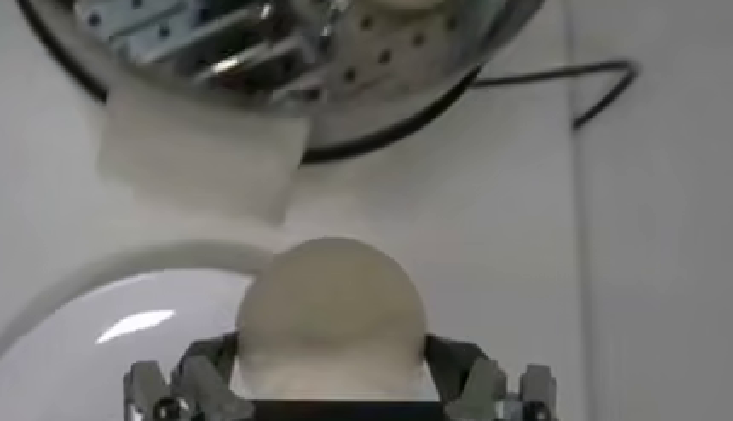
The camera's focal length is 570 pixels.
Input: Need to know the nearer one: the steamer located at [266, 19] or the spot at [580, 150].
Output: steamer located at [266, 19]
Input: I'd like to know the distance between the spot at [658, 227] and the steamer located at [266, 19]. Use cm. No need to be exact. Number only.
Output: 35
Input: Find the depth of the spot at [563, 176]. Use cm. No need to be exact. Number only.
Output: 50
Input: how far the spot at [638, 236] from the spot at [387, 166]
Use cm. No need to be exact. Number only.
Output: 21
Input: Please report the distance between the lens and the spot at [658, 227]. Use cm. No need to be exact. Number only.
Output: 47
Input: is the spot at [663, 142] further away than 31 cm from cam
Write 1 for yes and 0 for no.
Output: 1
